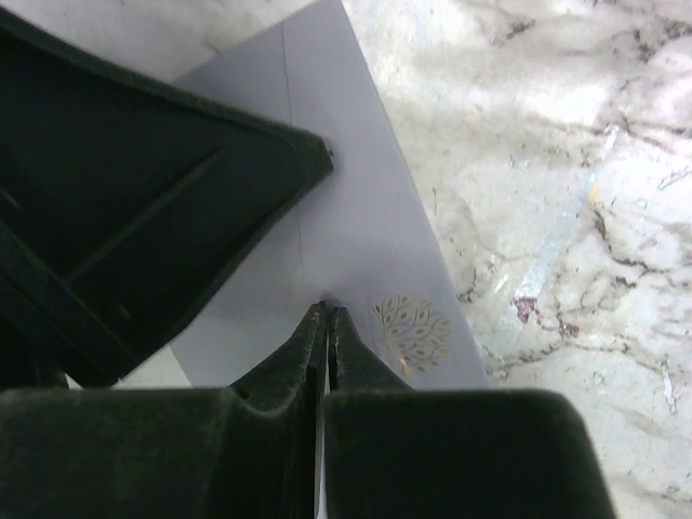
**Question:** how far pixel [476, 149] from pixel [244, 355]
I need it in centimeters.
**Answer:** approx. 11.2 cm

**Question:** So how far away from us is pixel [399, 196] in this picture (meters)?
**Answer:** approx. 0.138 m

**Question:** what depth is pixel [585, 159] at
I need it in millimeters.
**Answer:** approx. 127 mm

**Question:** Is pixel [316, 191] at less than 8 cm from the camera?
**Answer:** no

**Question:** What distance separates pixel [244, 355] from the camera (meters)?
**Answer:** approx. 0.164 m

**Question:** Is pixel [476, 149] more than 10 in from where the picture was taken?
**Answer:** no

